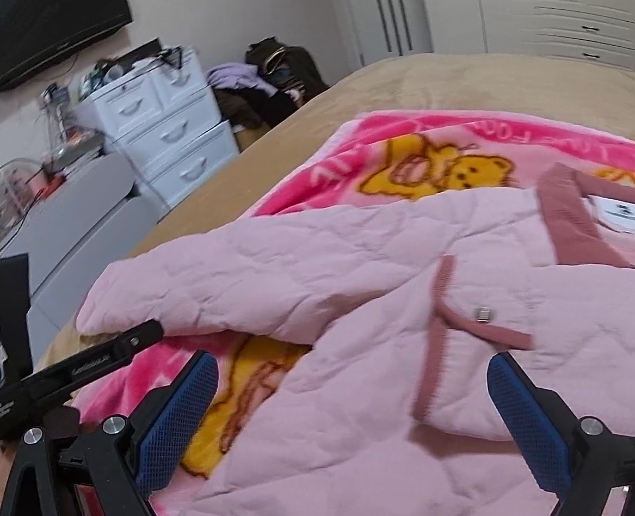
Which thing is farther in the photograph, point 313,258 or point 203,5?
point 203,5

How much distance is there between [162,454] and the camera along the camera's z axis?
7.2 centimetres

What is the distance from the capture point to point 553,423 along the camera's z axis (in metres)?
0.061

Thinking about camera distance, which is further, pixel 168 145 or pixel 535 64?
pixel 168 145

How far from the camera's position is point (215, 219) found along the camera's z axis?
1.781 feet

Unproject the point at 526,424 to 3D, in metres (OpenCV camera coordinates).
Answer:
(0.057, 0.047, 0.071)

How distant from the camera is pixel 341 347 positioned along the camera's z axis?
0.248m

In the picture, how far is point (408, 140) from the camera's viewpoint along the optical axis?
1.607 ft

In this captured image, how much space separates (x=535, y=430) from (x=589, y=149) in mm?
556

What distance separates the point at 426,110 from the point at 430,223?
432 millimetres

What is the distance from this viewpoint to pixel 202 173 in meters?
1.402

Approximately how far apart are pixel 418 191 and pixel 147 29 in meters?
1.720

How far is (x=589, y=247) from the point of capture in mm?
238

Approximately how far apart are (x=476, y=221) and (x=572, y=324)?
0.517ft

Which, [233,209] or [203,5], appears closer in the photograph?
[233,209]

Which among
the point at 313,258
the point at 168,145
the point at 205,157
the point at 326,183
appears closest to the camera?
the point at 313,258

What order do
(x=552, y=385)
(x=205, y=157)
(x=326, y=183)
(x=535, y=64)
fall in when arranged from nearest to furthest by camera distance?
(x=552, y=385)
(x=326, y=183)
(x=535, y=64)
(x=205, y=157)

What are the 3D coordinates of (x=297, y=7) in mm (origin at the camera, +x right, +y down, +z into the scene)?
(-220, -2023, 2155)

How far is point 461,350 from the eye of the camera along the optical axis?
0.615 ft

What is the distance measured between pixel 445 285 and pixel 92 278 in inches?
45.43

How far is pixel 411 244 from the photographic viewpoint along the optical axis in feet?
1.022

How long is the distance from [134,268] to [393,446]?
416mm

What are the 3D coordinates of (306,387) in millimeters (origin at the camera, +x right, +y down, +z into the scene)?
(-9, 96, 235)
